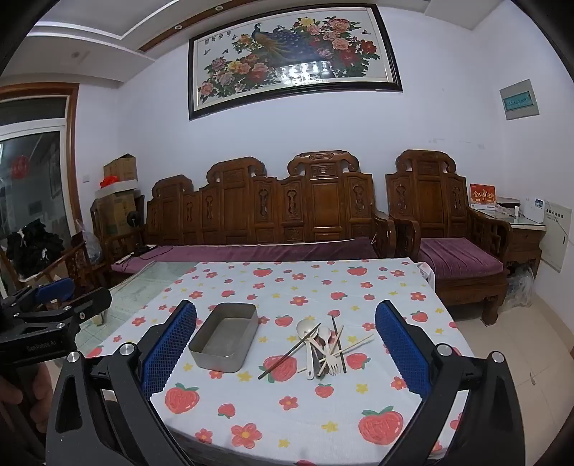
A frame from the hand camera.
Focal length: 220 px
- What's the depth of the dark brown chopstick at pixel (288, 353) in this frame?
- roughly 46 centimeters
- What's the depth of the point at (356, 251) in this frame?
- roughly 128 centimeters
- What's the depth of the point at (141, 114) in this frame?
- roughly 174 centimeters
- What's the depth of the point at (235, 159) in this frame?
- roughly 166 centimeters
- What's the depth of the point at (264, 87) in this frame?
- roughly 145 centimeters
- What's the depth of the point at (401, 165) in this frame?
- roughly 139 centimeters
